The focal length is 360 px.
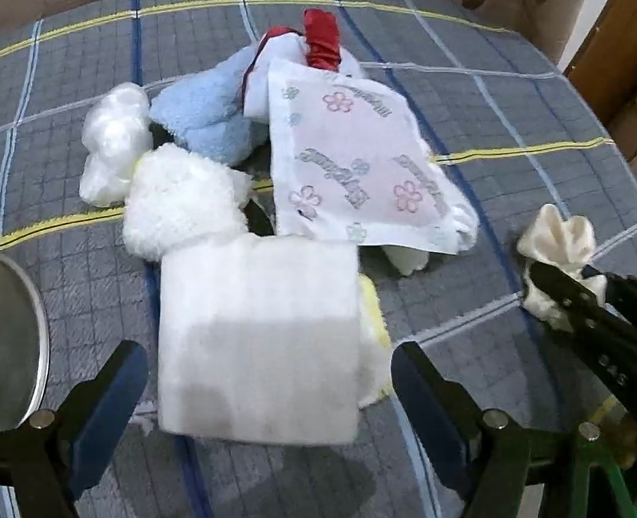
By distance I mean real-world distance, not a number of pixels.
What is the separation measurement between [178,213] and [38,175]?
5.08 inches

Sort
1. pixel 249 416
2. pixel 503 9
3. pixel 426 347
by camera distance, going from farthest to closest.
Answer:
pixel 503 9 > pixel 426 347 > pixel 249 416

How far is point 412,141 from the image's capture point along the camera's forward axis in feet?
0.533

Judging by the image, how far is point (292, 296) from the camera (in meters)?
0.116

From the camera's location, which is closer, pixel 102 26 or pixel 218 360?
pixel 218 360

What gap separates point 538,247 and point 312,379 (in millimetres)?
176

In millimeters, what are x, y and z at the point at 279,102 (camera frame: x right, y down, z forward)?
(-16, -71, 154)

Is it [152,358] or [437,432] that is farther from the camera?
[152,358]

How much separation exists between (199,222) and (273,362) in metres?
0.065

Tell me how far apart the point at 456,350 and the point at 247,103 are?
0.165 m

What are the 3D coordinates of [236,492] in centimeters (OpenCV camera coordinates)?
(-3.2, 10.2, 13.1)

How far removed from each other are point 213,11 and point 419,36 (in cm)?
21.3

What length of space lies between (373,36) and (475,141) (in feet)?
0.476

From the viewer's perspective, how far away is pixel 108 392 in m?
0.075

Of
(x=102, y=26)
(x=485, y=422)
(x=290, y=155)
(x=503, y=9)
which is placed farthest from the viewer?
(x=503, y=9)

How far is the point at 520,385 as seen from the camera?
178 mm

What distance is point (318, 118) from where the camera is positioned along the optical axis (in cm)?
15.0

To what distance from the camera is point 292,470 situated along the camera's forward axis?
0.460ft

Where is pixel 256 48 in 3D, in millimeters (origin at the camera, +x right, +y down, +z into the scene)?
(-33, -125, 185)

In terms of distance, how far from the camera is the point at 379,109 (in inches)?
6.31

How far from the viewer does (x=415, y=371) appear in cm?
9.7

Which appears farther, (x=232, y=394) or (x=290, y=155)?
(x=290, y=155)

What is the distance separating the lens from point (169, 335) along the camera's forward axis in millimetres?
114
